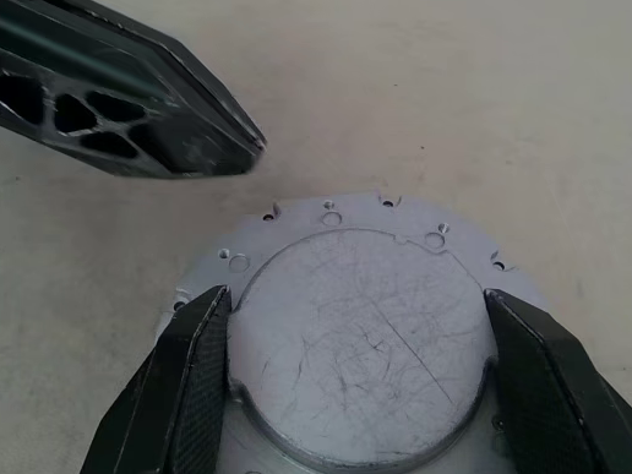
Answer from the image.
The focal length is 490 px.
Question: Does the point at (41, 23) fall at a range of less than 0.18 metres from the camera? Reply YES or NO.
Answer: YES

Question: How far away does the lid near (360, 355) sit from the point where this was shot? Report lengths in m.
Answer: 0.095 metres

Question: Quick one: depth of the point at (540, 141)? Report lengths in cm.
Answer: 17.9 centimetres

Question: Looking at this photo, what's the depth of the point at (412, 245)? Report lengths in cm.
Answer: 11.2 centimetres

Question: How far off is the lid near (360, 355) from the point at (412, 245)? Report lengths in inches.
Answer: 1.2 inches

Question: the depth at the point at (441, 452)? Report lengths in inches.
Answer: 3.4 inches

